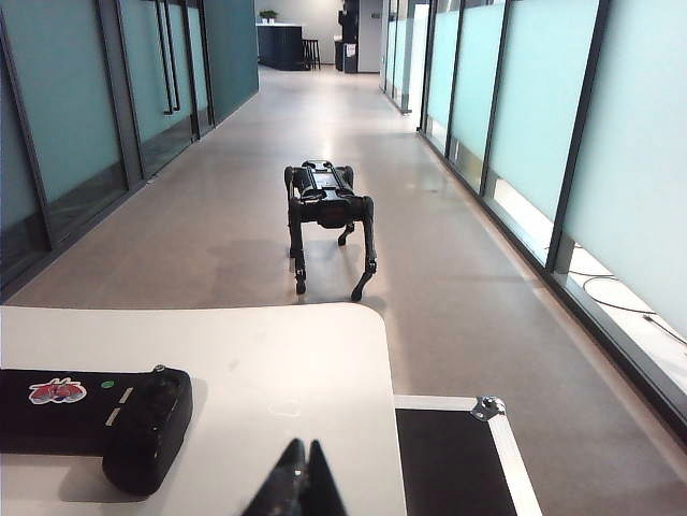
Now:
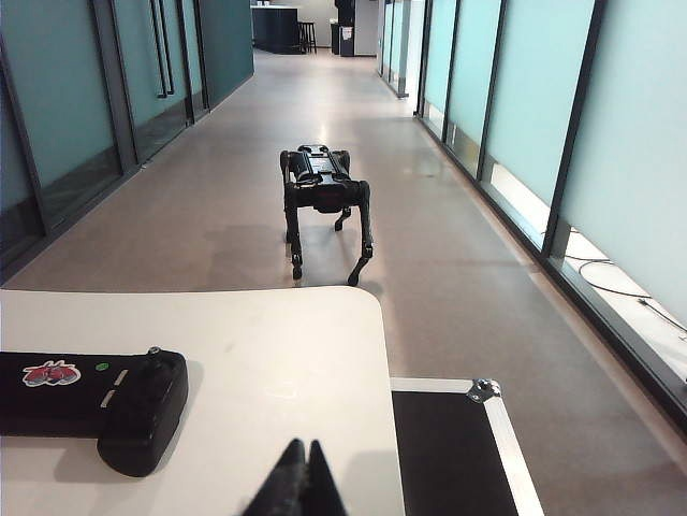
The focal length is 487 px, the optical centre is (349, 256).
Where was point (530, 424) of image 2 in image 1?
[536, 441]
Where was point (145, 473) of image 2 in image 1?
[149, 492]
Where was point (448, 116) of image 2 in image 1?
[451, 132]
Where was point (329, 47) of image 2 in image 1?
[333, 64]
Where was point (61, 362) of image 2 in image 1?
[67, 380]
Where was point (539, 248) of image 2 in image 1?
[543, 264]
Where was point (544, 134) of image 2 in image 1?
[547, 151]
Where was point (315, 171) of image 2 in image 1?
[319, 187]
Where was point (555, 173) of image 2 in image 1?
[558, 189]
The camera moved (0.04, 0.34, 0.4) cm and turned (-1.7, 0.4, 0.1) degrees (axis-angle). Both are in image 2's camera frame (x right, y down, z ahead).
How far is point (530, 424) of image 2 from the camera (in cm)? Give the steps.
Same point in image 1: (536, 441)
Lens distortion: small
With the camera's turn undone = (536, 441) rotated by (1.7, -0.4, -0.1) degrees = (530, 424)
Disparity in x = 530 − 530 = 0 px, too small to triangulate
Estimated depth ≈ 132.7 cm
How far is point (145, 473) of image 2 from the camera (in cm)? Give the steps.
Same point in image 1: (149, 492)
Lens distortion: small
With the camera's turn undone = (149, 492) rotated by (1.7, -0.4, -0.1) degrees = (148, 475)
Disparity in x = 148 − 145 = 3 px, too small to triangulate
Estimated depth ≈ 35.1 cm
